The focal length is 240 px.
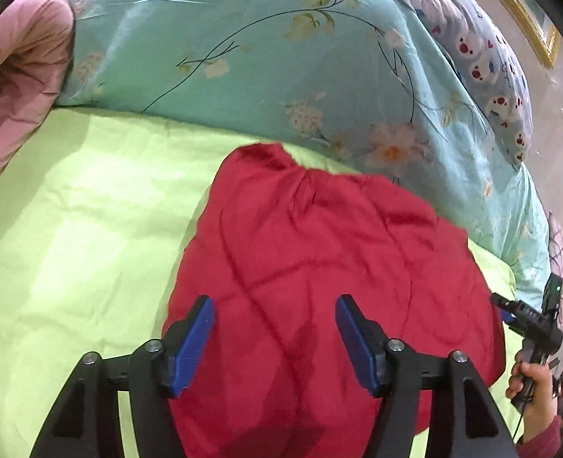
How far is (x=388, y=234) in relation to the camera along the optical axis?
0.224m

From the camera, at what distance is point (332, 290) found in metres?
0.161

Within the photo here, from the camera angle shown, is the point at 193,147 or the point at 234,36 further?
the point at 193,147

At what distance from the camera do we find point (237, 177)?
19.2 cm

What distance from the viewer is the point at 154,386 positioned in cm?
5.1

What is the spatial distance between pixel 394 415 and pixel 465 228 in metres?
0.602

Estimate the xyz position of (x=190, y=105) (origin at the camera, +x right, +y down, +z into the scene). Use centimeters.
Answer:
(-12.5, -17.4, 28.1)

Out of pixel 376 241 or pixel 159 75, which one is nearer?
pixel 376 241

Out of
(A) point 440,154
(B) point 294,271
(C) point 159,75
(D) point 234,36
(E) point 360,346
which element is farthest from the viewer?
(A) point 440,154

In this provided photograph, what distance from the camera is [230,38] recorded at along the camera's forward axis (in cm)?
21.3

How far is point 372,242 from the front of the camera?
205 millimetres

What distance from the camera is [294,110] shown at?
0.296 meters

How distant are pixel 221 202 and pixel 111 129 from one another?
0.801 ft

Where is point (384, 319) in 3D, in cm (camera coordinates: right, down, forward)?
(8.2, 7.1, 16.6)

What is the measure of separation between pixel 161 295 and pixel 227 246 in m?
0.102

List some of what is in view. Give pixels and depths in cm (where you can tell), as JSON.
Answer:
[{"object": "pink padded cloth", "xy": [15, 83]}, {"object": "lime-green bed sheet", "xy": [77, 235], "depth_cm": 17.9}]

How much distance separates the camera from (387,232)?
22.4 cm

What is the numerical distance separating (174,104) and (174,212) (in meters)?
0.166
